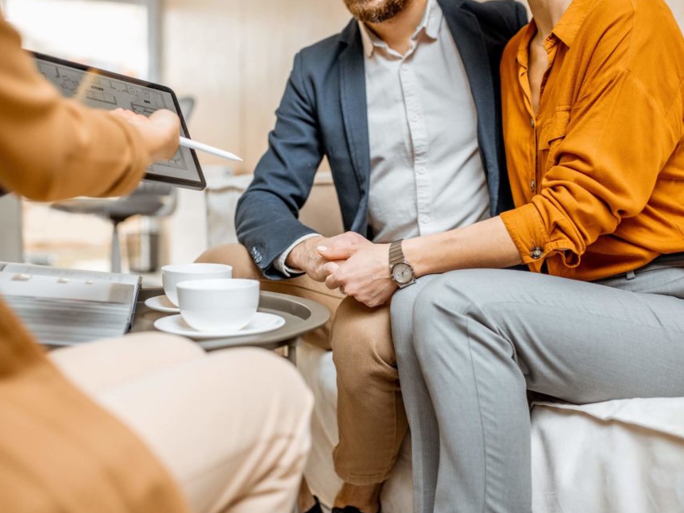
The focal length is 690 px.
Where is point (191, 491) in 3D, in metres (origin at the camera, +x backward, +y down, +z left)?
(-0.48, 0.16, 0.10)

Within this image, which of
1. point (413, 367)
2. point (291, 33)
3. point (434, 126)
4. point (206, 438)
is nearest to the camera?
point (206, 438)

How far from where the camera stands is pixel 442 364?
95 centimetres

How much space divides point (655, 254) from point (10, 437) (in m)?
0.95

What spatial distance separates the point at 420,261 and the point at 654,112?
0.41 m

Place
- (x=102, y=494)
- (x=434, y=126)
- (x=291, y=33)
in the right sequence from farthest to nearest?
(x=291, y=33) → (x=434, y=126) → (x=102, y=494)

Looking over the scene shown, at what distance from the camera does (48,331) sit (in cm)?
82

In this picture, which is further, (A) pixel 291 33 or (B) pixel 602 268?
(A) pixel 291 33

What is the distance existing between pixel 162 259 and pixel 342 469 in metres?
4.44

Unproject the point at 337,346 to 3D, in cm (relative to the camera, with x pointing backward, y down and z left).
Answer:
(-115, 15, 1)

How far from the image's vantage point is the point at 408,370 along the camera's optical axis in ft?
3.42

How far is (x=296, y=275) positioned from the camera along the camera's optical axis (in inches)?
55.3

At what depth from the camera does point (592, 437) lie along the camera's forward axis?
0.96 m

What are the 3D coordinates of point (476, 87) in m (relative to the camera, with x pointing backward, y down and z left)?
(-1.44, -0.36, -0.28)

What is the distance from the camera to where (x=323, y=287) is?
4.95ft

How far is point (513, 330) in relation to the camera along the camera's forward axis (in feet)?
3.12

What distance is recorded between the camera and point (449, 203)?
58.0 inches

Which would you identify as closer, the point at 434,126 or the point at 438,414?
the point at 438,414

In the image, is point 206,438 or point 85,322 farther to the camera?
point 85,322

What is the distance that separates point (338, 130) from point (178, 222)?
3533 millimetres

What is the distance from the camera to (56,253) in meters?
5.52

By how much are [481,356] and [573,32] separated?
0.58 metres

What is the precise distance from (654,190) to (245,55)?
319 cm
